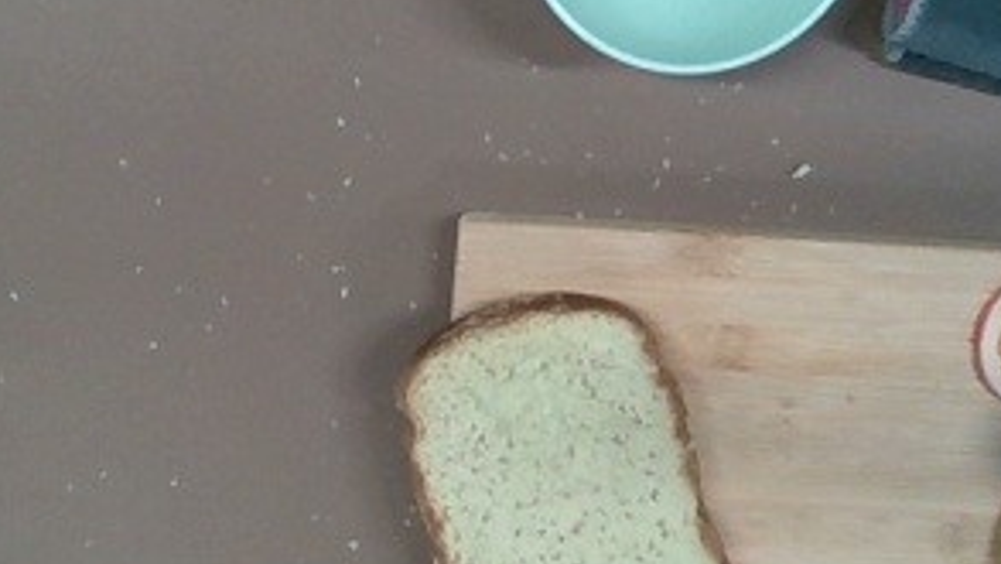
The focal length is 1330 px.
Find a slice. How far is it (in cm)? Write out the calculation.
Position in the image: (541, 405)
Edges: (422, 503), (689, 429)
Size in the image = √((689 − 422)² + (503 − 429)²) = 277 px
Real size ≈ 10.6 cm
Depth = focal length × real size / size in the image = 1330 × 10.6 / 277 = 50.9 cm
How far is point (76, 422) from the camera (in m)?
0.539
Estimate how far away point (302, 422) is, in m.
0.540
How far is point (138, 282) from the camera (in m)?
0.525
